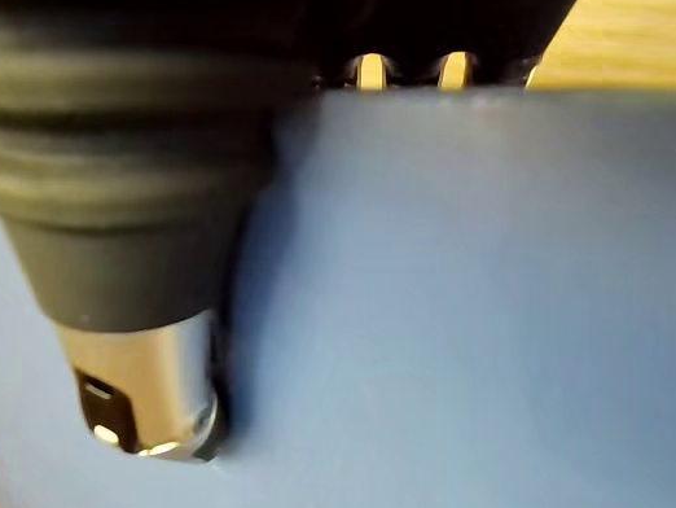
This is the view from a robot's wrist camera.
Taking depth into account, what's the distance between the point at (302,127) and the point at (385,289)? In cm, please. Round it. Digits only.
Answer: 3
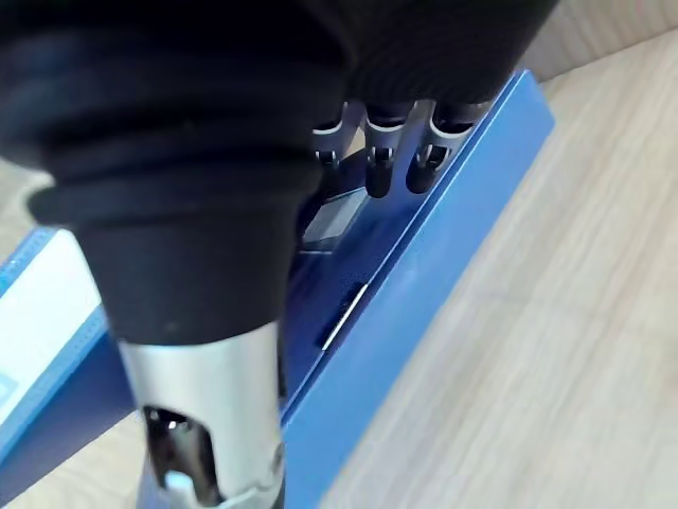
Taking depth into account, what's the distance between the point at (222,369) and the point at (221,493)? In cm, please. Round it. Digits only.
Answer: 3
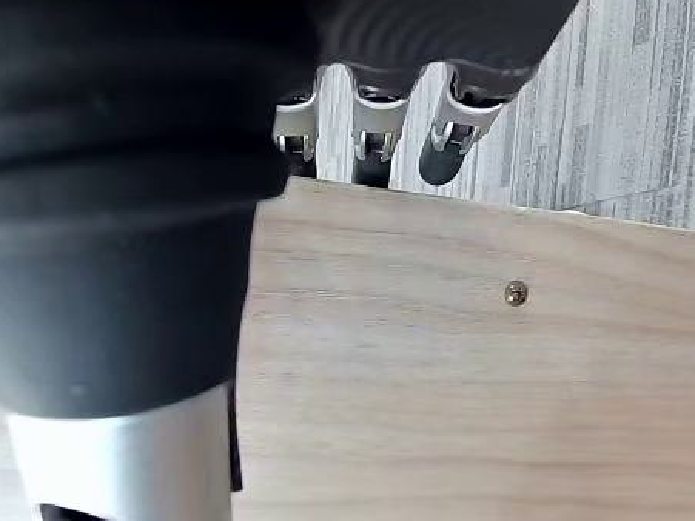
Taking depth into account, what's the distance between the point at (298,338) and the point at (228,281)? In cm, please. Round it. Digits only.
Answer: 12
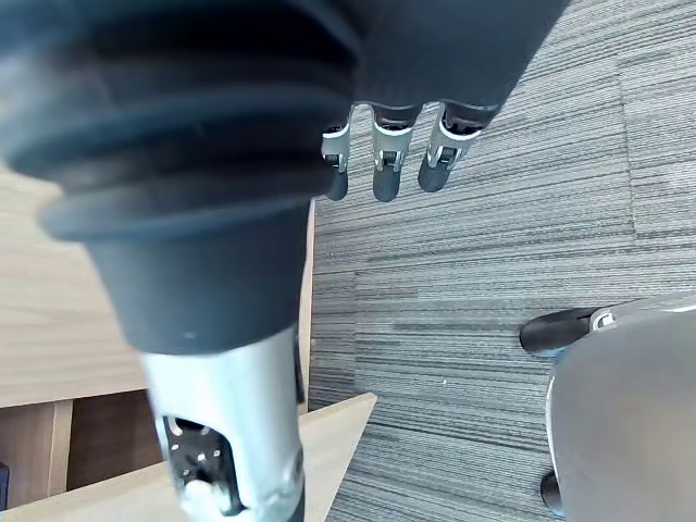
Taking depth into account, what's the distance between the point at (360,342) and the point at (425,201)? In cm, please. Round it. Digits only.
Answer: 32
